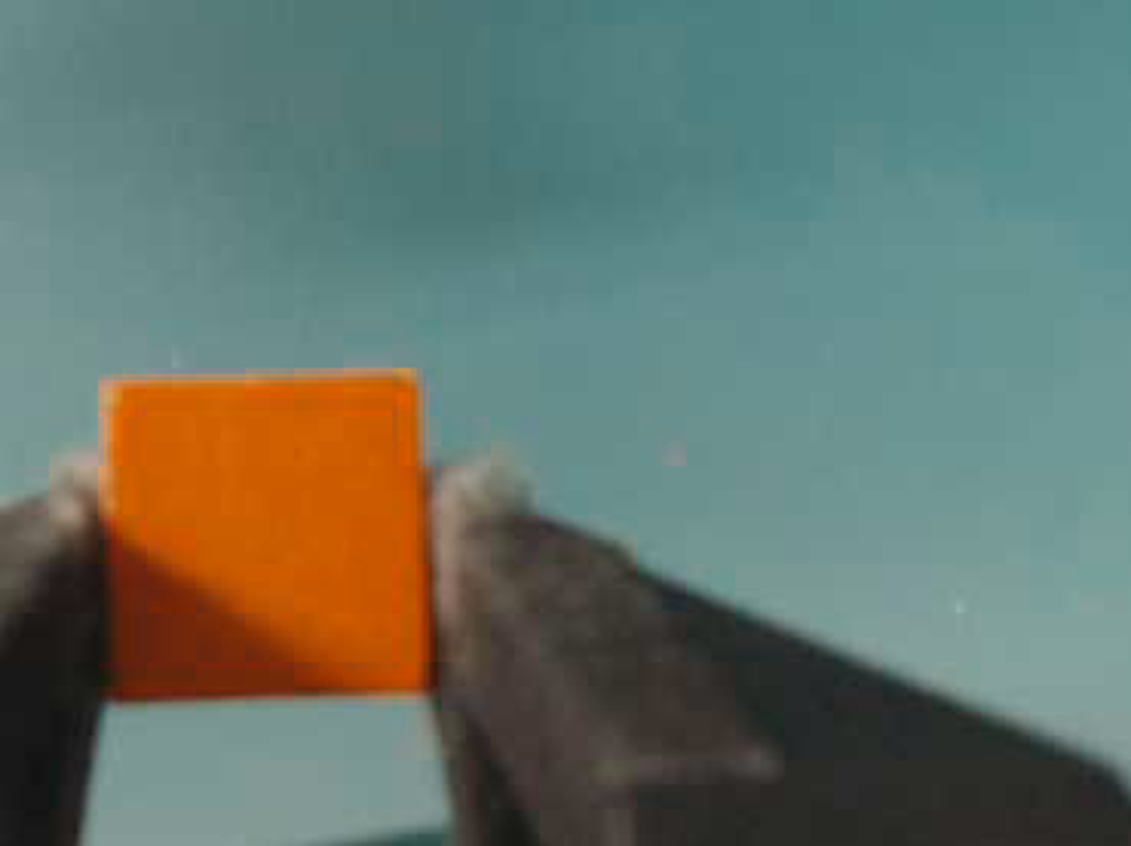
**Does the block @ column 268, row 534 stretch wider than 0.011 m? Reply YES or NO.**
YES

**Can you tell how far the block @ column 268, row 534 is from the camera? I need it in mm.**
It's about 146 mm away.

